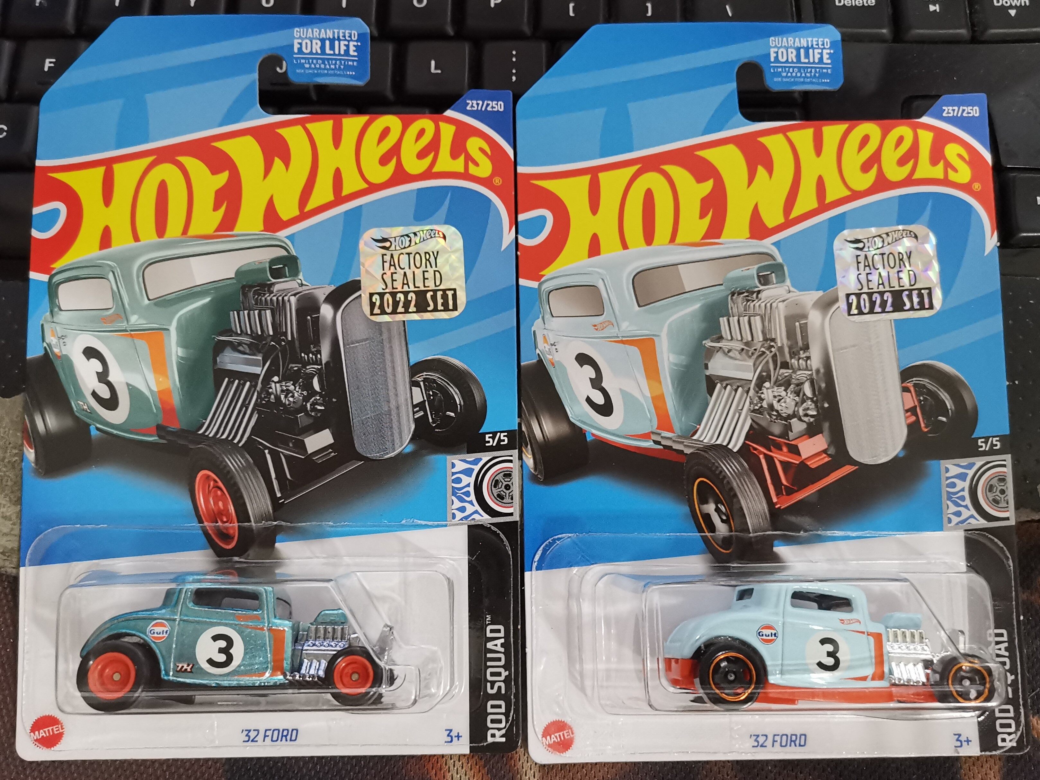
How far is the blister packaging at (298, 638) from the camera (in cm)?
15.9
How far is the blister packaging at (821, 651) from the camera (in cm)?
16.0
